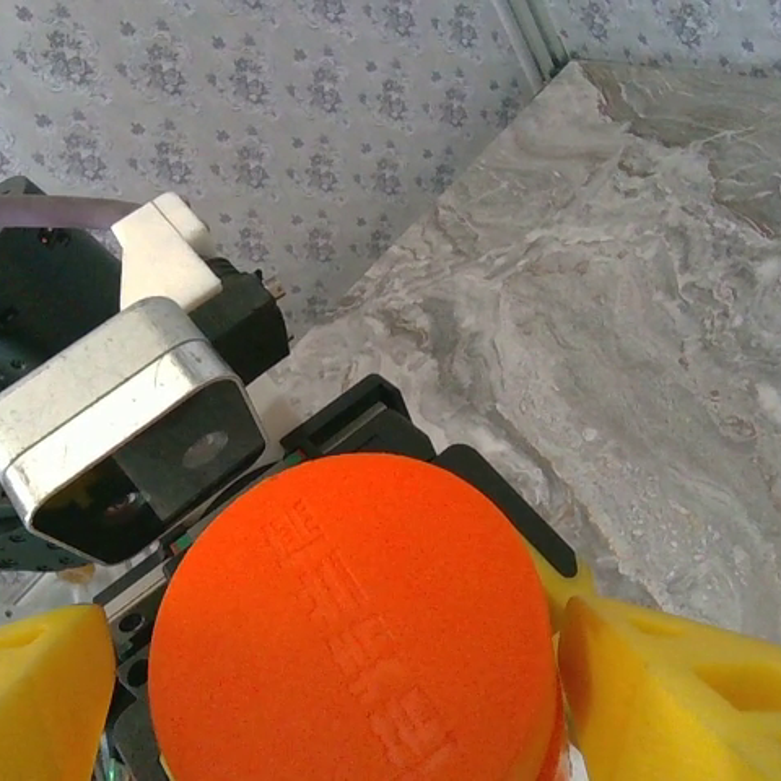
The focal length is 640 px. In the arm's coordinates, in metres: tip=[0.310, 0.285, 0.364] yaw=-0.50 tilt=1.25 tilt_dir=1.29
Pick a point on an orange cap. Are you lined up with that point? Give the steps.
Orange cap: pixel (350, 630)
Where the gripper would land if lowered straight down: (336, 631)
Offset right in the image ≈ 0.012 m
Offset up in the image ≈ -0.007 m
Image right, in the arm's axes = (cos(yaw), sin(yaw)) = (cos(-0.50), sin(-0.50)) = (0.878, -0.479)
Image up, in the arm's axes = (-sin(yaw), cos(yaw)) = (0.479, 0.878)
Move = offset right × image right + offset up × image up = 0.012 × (0.878, -0.479) + (-0.007) × (0.479, 0.878) = (0.007, -0.012) m
New position = tip + move = (0.310, 0.285) + (0.007, -0.012) = (0.317, 0.273) m
Length of the move = √(0.007² + (-0.012)²) = 0.014 m
Lined up (within 0.02 m)? 0.014 < 0.02, so yes
